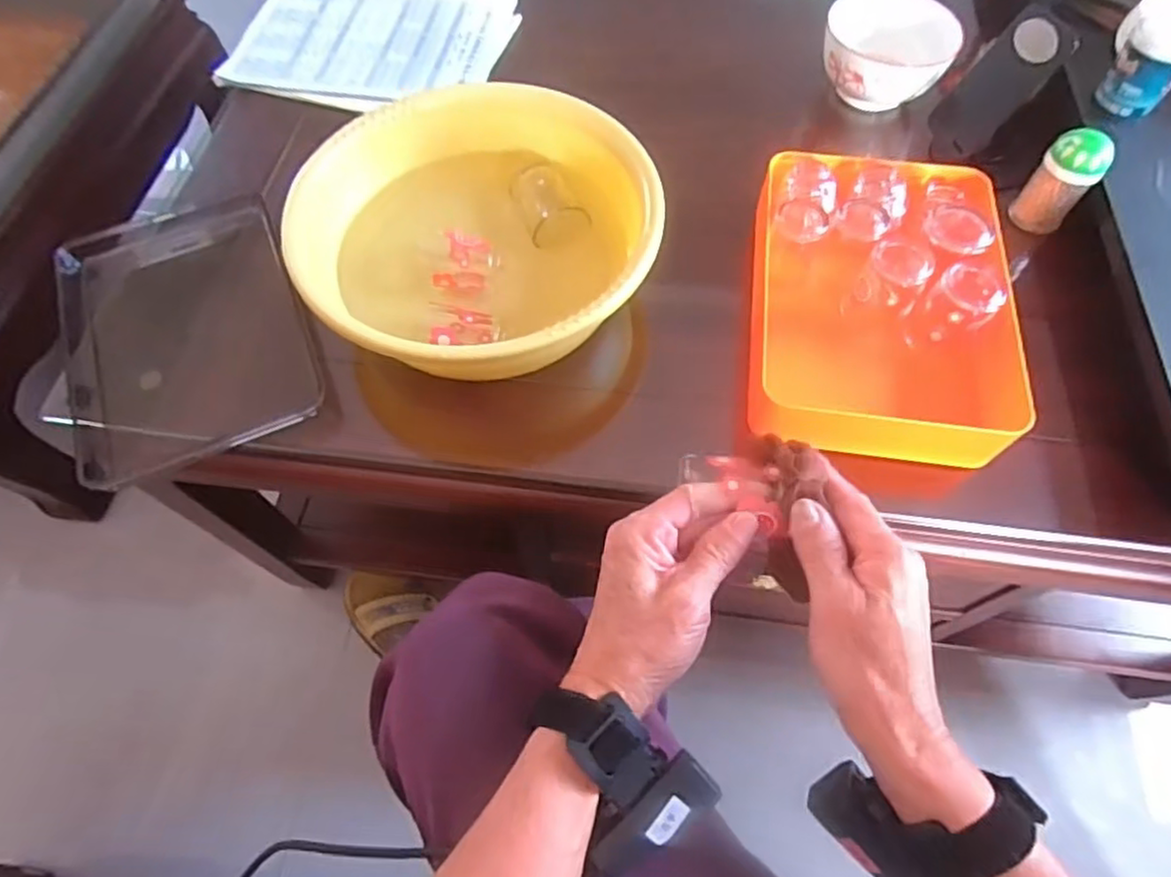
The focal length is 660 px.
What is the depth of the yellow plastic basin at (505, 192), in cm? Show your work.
Endpoints: (281, 231), (664, 231)
Physical size ≈ 32.0 cm
Size in pixels = 664 - 281 = 383 px
Distance = focal length × physical size / size in pixels = 660 × 32.0 / 383 = 55.1 cm
